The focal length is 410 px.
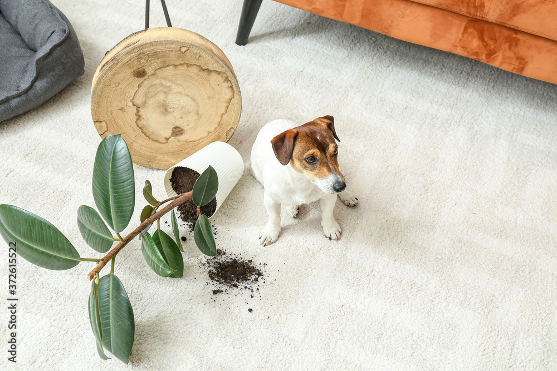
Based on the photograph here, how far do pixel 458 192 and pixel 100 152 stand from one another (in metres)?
1.27

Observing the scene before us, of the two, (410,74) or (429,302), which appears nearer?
(429,302)

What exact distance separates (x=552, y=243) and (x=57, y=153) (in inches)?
74.6

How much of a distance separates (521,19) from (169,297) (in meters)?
1.56

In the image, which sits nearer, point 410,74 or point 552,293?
point 552,293

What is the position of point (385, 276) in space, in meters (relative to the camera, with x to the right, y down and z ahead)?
(0.36, 0.31, 1.37)

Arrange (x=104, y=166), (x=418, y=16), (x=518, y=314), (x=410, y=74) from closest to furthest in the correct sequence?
(x=104, y=166) < (x=518, y=314) < (x=418, y=16) < (x=410, y=74)

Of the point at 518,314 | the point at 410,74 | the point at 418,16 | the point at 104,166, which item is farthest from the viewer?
the point at 410,74

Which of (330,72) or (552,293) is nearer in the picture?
(552,293)

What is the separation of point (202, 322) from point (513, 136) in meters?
1.46

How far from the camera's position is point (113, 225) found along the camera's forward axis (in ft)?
3.77

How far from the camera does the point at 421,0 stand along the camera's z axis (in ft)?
5.07

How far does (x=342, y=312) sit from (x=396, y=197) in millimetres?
502

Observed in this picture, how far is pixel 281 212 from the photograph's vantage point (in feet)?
4.96

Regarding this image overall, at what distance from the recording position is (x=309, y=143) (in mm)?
1089

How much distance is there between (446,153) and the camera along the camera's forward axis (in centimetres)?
166

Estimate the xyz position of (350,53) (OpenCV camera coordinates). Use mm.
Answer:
(346, -639, 1973)

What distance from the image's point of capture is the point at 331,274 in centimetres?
137

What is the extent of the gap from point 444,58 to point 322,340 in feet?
4.81

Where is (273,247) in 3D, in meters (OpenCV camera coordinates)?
(-0.02, 0.22, 1.42)

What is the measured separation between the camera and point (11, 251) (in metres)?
1.35

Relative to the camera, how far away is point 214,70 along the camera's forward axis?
139 centimetres

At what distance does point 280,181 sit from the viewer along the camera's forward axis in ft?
3.99
